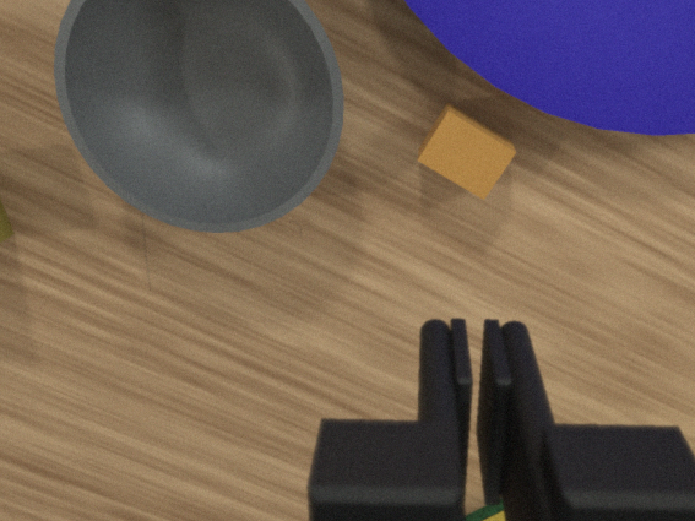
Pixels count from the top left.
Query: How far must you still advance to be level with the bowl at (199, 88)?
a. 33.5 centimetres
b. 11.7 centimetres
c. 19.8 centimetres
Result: b
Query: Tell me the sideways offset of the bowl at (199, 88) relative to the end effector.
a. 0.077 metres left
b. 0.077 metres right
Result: a
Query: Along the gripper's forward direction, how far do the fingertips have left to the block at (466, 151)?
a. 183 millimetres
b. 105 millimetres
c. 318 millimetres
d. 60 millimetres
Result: b
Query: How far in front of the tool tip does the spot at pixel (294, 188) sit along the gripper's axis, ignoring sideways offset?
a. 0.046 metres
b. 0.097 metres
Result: b
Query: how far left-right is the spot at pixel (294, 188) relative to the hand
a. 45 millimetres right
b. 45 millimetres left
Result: b
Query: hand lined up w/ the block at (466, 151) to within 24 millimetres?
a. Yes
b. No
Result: a
